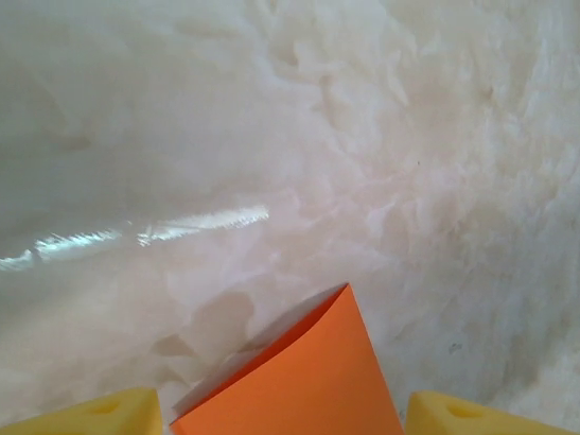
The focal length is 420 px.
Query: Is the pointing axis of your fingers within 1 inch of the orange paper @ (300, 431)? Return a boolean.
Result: false
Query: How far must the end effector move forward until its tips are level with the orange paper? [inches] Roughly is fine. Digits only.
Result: 2
